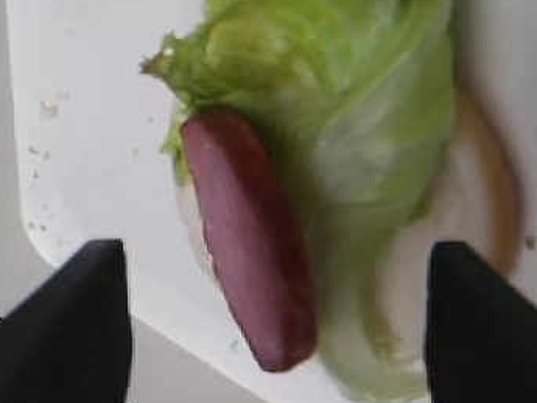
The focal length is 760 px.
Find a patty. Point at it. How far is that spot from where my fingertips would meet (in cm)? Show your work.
Where the fingertips would meet: pixel (278, 300), depth ≈ 11.9 cm
Patty: pixel (251, 229), depth ≈ 15.6 cm
Ahead = object depth - fingertip depth = 15.6 - 11.9 = 3.7 cm
Right of the fingertips ≈ -0.6 cm
Down from the fingertips ≈ -0.4 cm
Distance = √(ahead² + right² + down²) = √(3.7² + (-0.6)² + (-0.4)²) = 3.8 cm
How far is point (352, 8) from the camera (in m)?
0.15
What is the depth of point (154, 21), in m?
0.21
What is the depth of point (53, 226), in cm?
28.0
